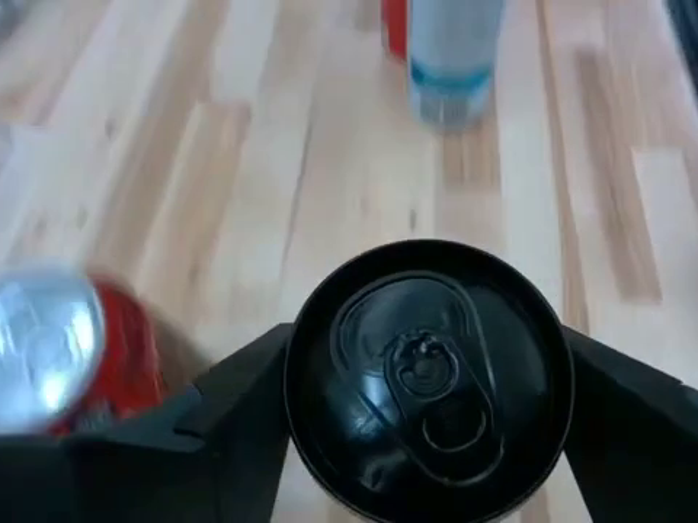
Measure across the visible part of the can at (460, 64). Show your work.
Physical size ≈ 5.3 cm
Endpoints: (409, 64), (495, 64)
Size in pixels = 495 - 409 = 86 px
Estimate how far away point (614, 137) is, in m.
0.321
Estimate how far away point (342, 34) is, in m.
0.380
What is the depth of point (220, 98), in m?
0.351
